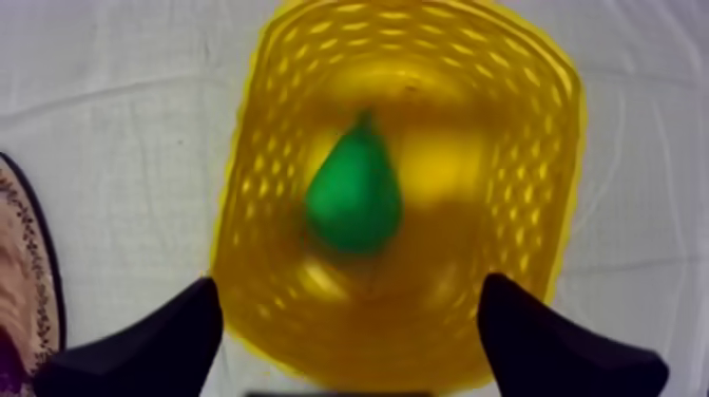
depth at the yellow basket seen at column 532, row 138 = 9.8 inches
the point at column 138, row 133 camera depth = 11.7 inches
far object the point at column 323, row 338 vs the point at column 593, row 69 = the point at column 593, row 69
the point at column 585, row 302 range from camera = 11.8 inches
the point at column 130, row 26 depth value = 11.7 inches
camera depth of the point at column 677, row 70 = 11.9 inches
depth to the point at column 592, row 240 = 11.8 inches
